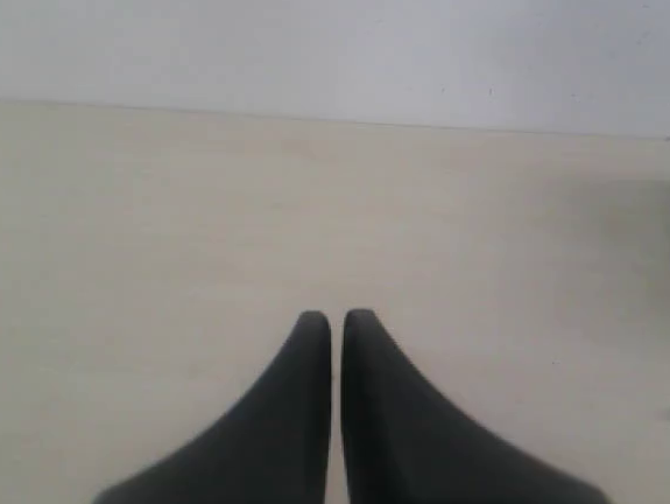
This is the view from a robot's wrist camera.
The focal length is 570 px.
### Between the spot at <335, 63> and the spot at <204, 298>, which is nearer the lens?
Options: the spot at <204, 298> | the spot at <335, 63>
the spot at <204, 298>

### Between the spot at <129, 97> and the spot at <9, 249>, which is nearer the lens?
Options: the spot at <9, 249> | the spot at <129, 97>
the spot at <9, 249>

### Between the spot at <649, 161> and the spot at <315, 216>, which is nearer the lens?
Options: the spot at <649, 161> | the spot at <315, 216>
the spot at <315, 216>

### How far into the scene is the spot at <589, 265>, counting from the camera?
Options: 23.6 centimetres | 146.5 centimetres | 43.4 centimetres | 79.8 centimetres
43.4 centimetres

